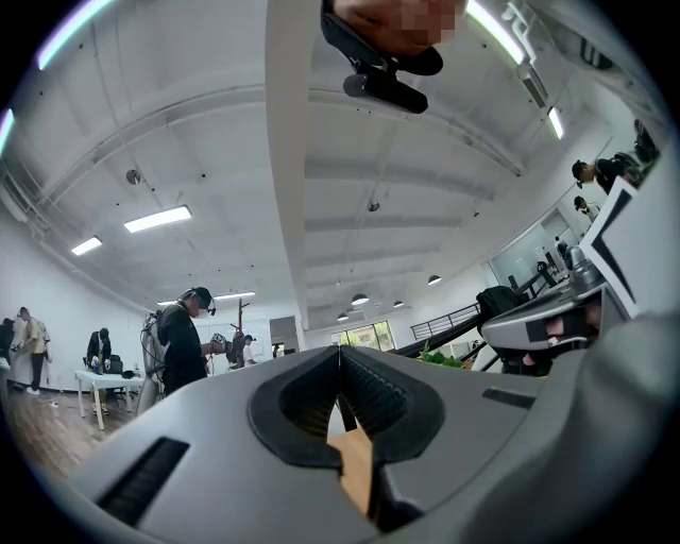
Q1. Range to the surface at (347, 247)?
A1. 463 cm

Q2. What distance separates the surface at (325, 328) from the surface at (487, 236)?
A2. 740 cm

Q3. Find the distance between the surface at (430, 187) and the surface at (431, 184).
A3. 8 cm

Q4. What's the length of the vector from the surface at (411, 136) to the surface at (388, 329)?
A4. 740 cm

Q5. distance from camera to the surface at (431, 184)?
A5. 299 cm

